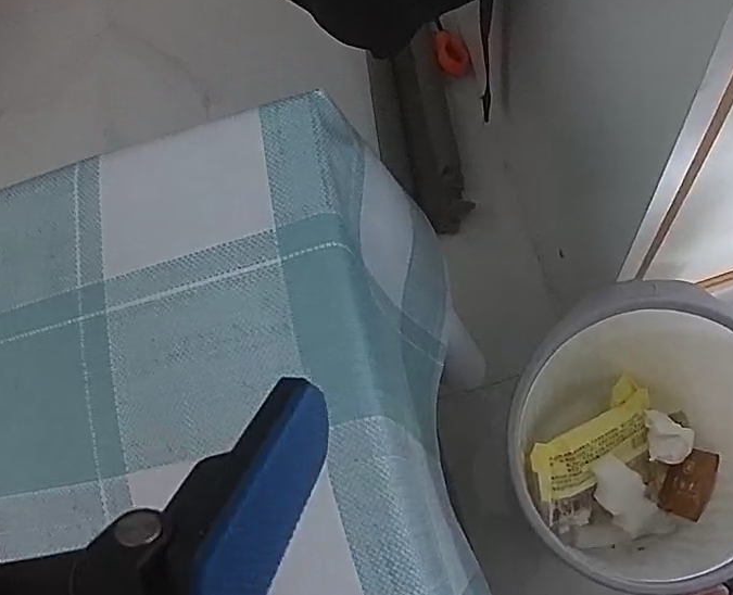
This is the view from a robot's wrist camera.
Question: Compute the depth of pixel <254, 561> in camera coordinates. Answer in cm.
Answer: 8.8 cm

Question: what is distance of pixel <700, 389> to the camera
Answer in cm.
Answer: 44.4 cm

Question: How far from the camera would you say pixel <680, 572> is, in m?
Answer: 0.357 m

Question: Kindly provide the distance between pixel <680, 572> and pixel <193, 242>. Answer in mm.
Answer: 334 mm

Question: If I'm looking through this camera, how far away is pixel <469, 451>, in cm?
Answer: 62.4 cm

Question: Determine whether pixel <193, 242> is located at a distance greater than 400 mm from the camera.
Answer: Nope

